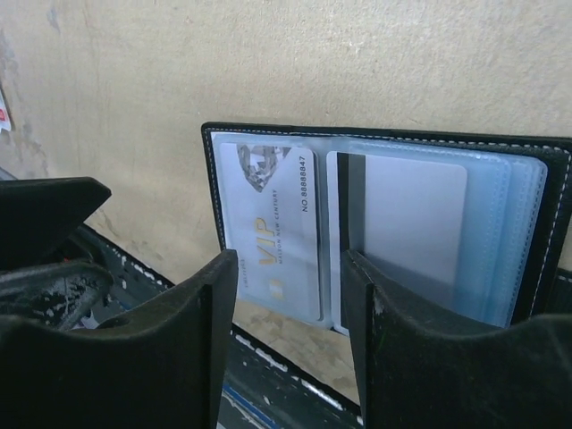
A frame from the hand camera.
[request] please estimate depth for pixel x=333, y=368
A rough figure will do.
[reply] The camera is 198 mm from pixel x=333, y=368.
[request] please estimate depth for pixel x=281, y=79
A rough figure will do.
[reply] The camera is 152 mm from pixel x=281, y=79.
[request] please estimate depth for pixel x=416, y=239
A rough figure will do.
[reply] The camera is 128 mm from pixel x=416, y=239.
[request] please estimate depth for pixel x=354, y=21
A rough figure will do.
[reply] The camera is 125 mm from pixel x=354, y=21.
